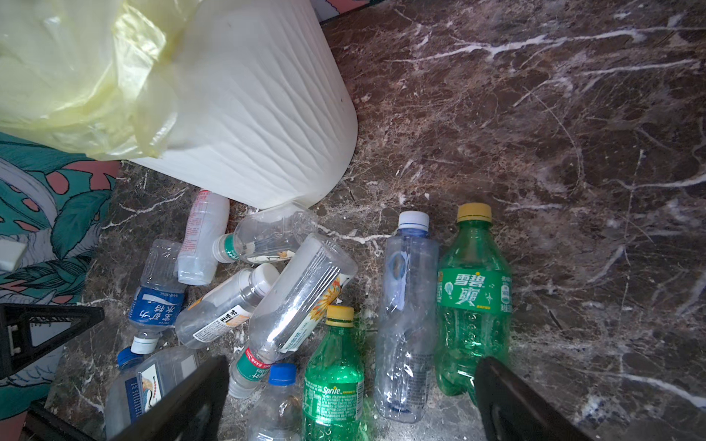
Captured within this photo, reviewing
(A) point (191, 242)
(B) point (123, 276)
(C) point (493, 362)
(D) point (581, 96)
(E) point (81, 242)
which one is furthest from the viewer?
(E) point (81, 242)

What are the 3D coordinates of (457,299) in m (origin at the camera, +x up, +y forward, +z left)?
(-0.063, 0.212, -0.089)

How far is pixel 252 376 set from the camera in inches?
11.17

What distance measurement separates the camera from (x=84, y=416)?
1.399 feet

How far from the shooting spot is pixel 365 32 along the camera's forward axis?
1.367 feet

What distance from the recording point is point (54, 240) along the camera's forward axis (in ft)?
1.748

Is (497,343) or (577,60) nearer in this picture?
(497,343)

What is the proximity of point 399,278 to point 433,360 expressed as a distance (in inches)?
2.94

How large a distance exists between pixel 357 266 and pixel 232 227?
0.791 ft

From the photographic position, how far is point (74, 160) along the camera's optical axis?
0.570 m

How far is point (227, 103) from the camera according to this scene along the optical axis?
18.6cm

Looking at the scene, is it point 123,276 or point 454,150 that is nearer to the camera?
point 454,150

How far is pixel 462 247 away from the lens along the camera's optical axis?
23.2 cm

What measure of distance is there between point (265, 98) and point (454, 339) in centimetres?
24.6

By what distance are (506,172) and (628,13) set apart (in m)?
0.200

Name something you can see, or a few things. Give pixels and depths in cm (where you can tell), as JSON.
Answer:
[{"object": "Sprite bottle", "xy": [333, 386], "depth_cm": 23.2}, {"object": "clear bottle", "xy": [407, 306]}]

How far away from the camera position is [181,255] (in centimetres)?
35.0

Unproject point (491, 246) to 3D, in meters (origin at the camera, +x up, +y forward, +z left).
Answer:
(-0.022, 0.226, -0.125)
